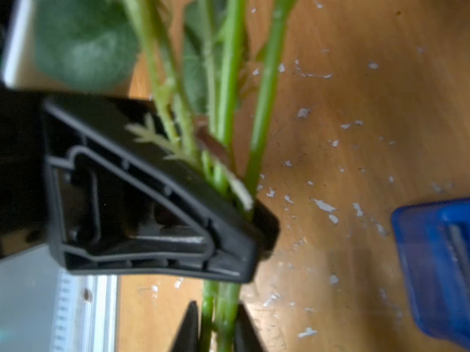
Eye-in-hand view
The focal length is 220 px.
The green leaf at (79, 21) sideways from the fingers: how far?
Looks like 1.7 in left.
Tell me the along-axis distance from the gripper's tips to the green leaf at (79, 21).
The green leaf at (79, 21) is 0.9 in ahead.
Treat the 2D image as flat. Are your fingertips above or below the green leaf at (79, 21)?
The fingertips appear below the green leaf at (79, 21) in the 2D image.
